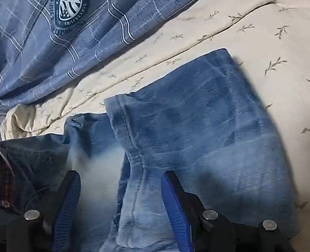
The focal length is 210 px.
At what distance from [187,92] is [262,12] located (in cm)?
15.9

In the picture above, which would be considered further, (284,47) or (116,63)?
(116,63)

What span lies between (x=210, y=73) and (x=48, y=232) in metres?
0.173

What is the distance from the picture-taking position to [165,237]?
5.80 inches

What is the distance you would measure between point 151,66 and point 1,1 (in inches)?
19.79

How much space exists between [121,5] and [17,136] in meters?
0.427

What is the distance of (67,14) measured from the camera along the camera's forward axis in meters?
0.383

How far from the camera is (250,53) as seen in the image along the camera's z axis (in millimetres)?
201

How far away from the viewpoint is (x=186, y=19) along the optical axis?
32.0cm

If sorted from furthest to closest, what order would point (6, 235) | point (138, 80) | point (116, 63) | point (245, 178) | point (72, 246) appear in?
1. point (116, 63)
2. point (138, 80)
3. point (72, 246)
4. point (245, 178)
5. point (6, 235)

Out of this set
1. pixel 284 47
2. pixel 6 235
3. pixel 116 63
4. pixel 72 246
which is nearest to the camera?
pixel 6 235

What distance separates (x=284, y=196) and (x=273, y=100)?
8.5 cm

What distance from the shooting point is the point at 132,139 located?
19.8 cm

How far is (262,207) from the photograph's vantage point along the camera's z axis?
0.368 feet

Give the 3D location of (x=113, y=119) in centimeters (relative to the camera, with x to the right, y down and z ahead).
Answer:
(-4.2, -0.7, 20.4)

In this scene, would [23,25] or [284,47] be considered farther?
[23,25]

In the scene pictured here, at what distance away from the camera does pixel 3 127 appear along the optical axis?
0.474m

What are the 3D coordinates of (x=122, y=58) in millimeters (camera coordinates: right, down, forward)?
(-63, -135, 395)

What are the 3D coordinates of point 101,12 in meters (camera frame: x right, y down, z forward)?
(-0.105, -0.242, 0.383)

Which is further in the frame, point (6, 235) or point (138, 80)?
point (138, 80)

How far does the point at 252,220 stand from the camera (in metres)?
0.110

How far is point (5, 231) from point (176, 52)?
0.298 metres

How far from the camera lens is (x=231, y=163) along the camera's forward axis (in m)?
0.145
